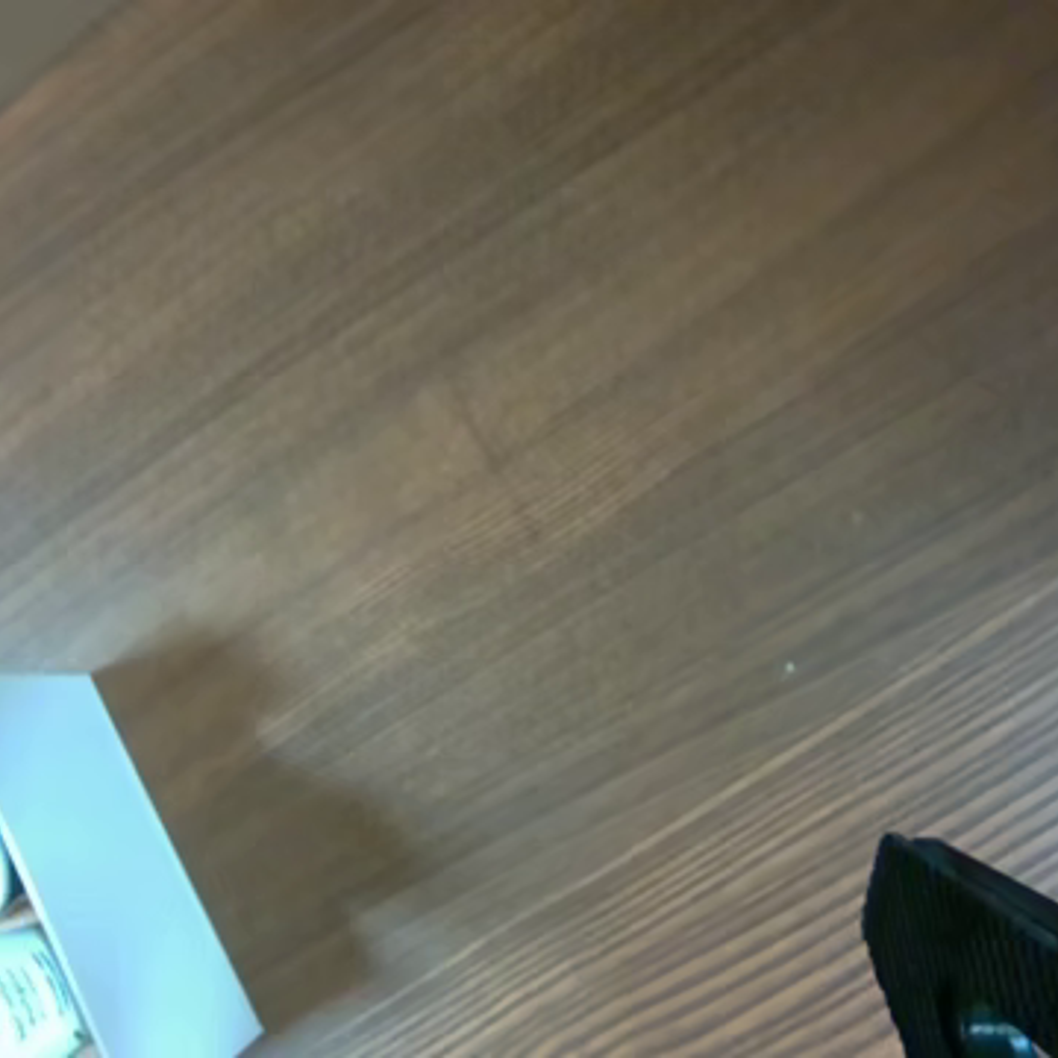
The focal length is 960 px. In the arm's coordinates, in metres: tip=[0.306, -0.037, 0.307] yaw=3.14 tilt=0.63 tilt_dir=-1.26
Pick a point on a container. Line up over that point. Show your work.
Container: pixel (136, 853)
Spot straight below the gripper: (601, 731)
Offset right in the picture ≈ -0.200 m
Offset up in the picture ≈ -0.055 m
Picture right, in the arm's axes = (cos(yaw), sin(yaw)) = (cos(3.14), sin(3.14)) = (-1.000, 0.002)
Picture up, in the arm's axes = (-sin(yaw), cos(yaw)) = (-0.002, -1.000)
Move = offset right · picture right + offset up · picture up = -0.200 · (-1.000, 0.002) + (-0.055) · (-0.002, -1.000) = (0.200, 0.055) m
New position = tip + move = (0.306, -0.037) + (0.200, 0.055) = (0.506, 0.018) m
Distance to move = √(0.200² + 0.055²) = 0.207 m
Lined up before moving (within 0.02 m)? 0.207 ≥ 0.02, so no
